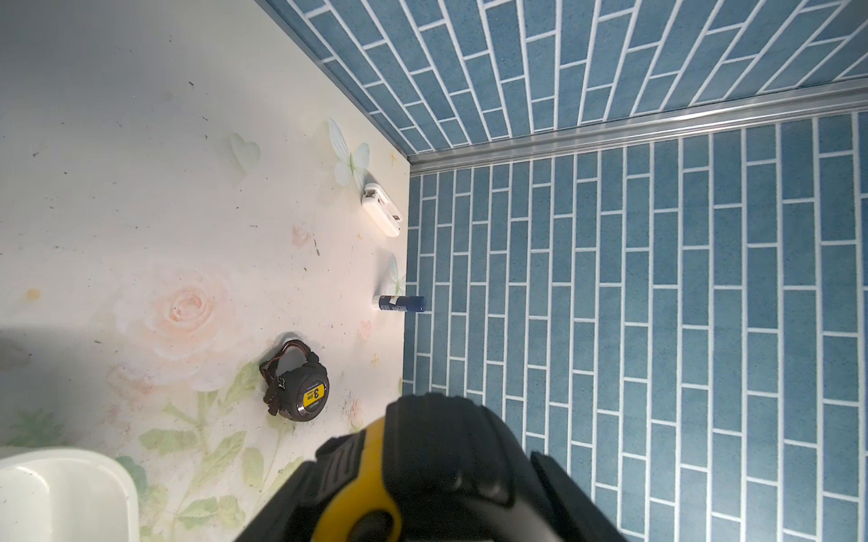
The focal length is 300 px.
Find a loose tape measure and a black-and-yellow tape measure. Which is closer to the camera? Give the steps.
Loose tape measure: at (298, 386), depth ≈ 33.9 cm
Black-and-yellow tape measure: at (422, 469), depth ≈ 6.9 cm
Comparison: 6.9 < 33.9
Answer: black-and-yellow tape measure
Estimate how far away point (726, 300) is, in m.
0.500
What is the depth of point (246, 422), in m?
0.323
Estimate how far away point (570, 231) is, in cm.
58.5
